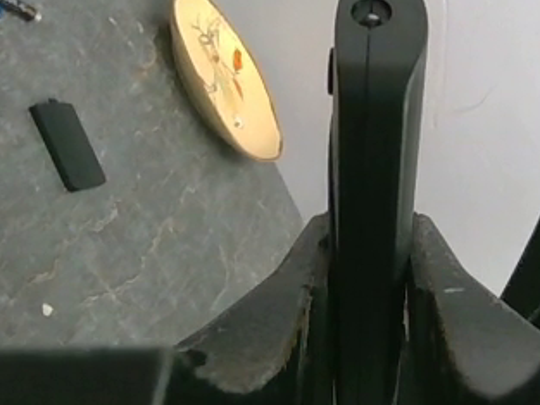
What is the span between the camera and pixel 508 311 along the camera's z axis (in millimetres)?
89

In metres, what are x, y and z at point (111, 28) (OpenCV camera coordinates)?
(-0.127, -0.142, 0.566)

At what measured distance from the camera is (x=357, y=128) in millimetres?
91

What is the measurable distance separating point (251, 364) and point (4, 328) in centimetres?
29.3

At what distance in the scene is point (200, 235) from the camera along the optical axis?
1.837 ft

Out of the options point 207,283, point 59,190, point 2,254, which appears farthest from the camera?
point 207,283

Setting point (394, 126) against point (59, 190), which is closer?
point (394, 126)

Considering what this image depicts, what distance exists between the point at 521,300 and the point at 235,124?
0.535 m

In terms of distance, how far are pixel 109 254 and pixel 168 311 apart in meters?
0.060

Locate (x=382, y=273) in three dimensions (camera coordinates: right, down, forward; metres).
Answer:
(0.018, 0.011, 0.106)

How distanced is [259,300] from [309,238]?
0.032 meters

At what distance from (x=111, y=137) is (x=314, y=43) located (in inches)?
14.60

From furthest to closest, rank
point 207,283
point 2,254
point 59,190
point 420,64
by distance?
1. point 207,283
2. point 59,190
3. point 2,254
4. point 420,64

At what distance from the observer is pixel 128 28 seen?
1.947 feet

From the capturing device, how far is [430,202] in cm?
80.6

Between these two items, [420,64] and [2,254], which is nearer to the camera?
[420,64]

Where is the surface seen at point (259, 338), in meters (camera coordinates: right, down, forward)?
(-0.001, 0.016, 0.085)

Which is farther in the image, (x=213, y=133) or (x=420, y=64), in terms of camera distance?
(x=213, y=133)

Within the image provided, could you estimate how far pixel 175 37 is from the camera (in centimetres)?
63.7

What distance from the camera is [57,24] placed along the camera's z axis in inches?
19.41

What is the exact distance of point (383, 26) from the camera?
0.091m

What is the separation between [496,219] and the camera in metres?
0.792

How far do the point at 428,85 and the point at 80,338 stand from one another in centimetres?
52.9
